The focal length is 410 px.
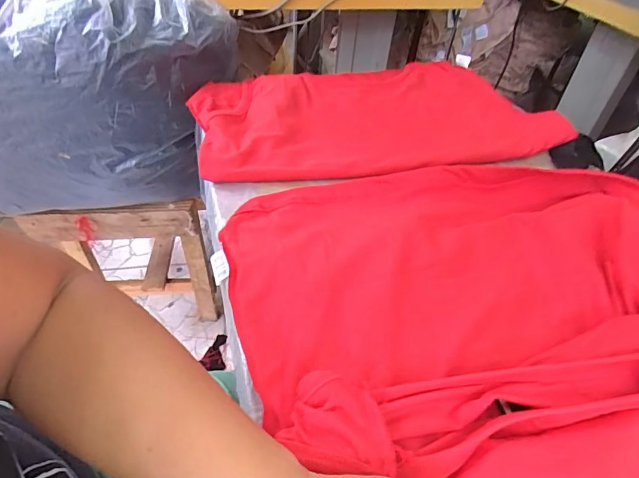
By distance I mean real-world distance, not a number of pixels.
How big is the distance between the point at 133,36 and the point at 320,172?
341mm

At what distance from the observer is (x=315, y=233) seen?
16.13 inches

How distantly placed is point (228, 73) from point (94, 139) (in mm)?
253

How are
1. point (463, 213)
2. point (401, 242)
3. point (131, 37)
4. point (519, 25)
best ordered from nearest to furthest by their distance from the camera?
1. point (401, 242)
2. point (463, 213)
3. point (131, 37)
4. point (519, 25)

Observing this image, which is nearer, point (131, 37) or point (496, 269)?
point (496, 269)

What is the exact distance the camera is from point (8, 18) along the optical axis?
533mm

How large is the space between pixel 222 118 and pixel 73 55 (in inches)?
8.52

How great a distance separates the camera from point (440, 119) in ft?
2.00

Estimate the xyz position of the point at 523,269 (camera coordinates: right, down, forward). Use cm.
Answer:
(19.2, 2.9, 38.6)

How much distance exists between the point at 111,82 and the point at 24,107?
0.12 metres

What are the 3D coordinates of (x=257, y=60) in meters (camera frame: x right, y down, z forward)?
(-0.172, -0.495, 1.136)

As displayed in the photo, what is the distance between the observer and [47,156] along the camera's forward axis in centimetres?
61.3

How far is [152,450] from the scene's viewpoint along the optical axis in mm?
207

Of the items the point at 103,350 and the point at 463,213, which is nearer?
the point at 103,350

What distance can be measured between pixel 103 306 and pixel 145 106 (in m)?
0.46

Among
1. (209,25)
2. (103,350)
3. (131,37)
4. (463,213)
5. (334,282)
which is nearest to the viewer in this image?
(103,350)

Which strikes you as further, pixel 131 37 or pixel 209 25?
pixel 209 25

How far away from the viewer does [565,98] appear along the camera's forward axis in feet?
3.19

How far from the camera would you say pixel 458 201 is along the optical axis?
459 millimetres

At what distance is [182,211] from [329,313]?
1.643 feet

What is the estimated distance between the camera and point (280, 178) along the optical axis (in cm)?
48.6

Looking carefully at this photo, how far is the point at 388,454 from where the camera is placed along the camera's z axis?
0.25 metres

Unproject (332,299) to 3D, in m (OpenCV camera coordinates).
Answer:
(0.011, 0.050, 0.336)
